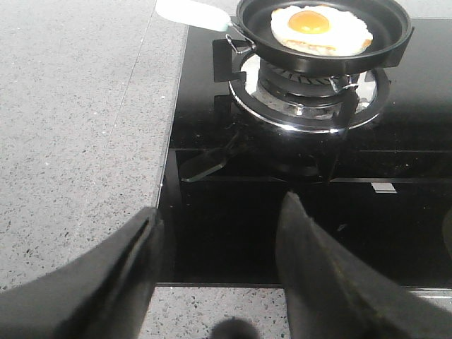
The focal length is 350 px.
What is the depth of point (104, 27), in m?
0.506
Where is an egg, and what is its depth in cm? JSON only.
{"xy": [313, 30], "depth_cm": 34.3}
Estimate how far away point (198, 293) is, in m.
0.241
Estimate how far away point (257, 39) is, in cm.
30.7
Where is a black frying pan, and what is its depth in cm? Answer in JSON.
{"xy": [388, 21], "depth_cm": 35.3}
